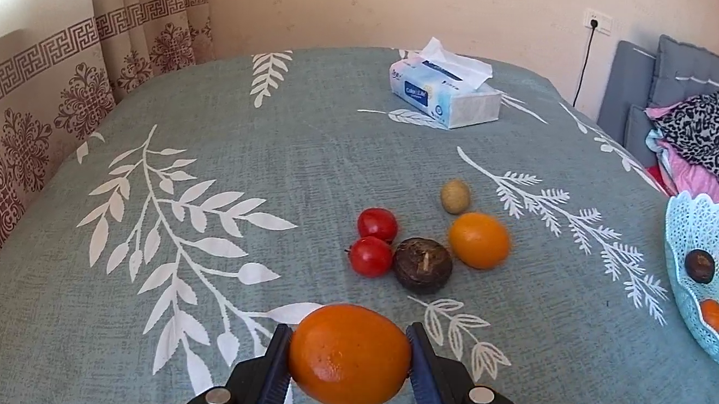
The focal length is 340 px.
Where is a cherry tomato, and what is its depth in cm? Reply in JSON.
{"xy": [369, 254], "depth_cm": 21.0}
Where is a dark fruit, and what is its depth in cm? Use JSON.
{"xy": [421, 261], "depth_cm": 20.4}
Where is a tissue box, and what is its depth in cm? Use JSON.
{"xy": [436, 91], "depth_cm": 34.5}
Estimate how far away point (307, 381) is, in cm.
9.8
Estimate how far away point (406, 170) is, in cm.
30.2
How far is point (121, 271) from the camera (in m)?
0.216
